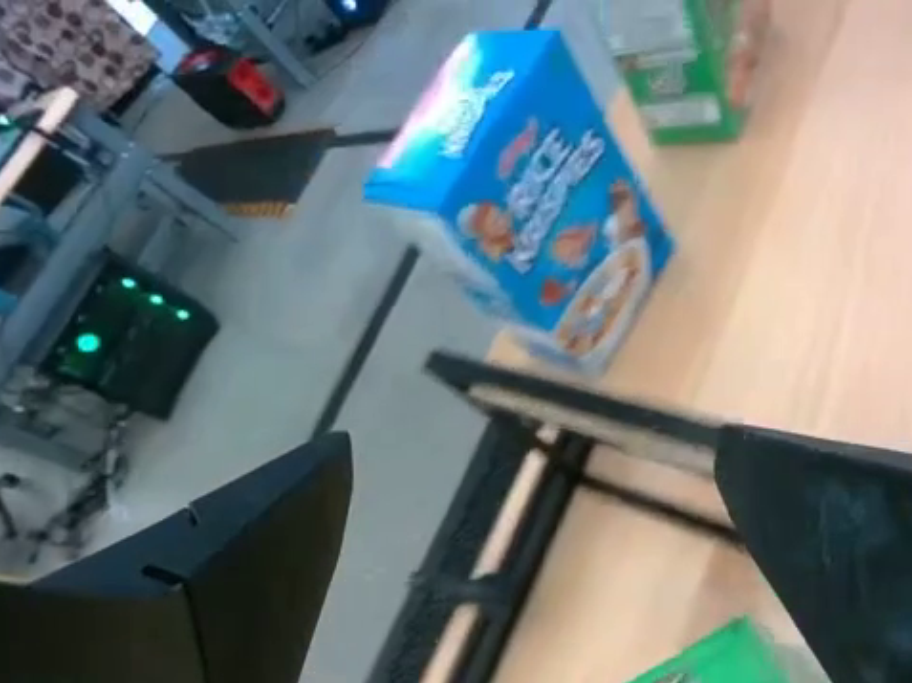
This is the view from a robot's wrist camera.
<question>The green cereal box at [683, 41] — how much sideways and how much up or down to line up? Measure in m.</question>
<answer>right 0.074 m, up 0.088 m</answer>
<question>If the jaws kept going straight ahead, would they pass within 0.01 m of the blue cereal box at [509, 188]? Answer yes or no.</question>
<answer>no</answer>
<question>Distance from the jaw tips to the green cereal box at [683, 41] along the approach axis? Measure in m.</question>
<answer>around 0.181 m</answer>
